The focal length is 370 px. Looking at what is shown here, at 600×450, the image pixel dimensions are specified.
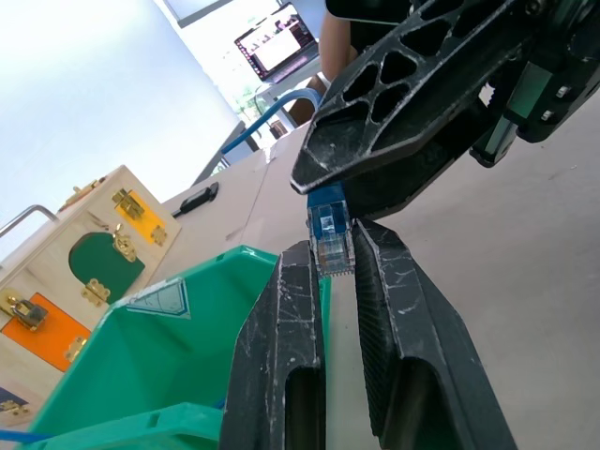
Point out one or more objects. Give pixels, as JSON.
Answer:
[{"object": "clear-blue plug", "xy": [328, 240]}]

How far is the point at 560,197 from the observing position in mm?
218

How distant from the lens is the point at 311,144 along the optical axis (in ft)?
0.30

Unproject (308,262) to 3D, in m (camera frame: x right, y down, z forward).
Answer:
(0.002, 0.008, 0.080)

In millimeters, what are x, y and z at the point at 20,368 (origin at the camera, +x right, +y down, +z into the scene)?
(-253, 129, 333)

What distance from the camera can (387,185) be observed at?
0.375 ft

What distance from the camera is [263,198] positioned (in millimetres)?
494

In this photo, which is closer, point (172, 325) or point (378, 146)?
point (378, 146)

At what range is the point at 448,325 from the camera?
0.06 meters

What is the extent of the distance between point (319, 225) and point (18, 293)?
1.263ft

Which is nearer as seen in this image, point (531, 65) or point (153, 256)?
point (531, 65)

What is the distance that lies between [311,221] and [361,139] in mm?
24

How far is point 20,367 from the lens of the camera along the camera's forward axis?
0.33 meters

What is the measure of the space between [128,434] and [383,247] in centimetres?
14.9

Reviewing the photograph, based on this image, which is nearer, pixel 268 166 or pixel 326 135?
pixel 326 135

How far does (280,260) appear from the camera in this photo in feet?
0.27

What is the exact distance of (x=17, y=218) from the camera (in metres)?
0.43

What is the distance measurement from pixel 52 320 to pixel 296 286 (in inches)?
15.62
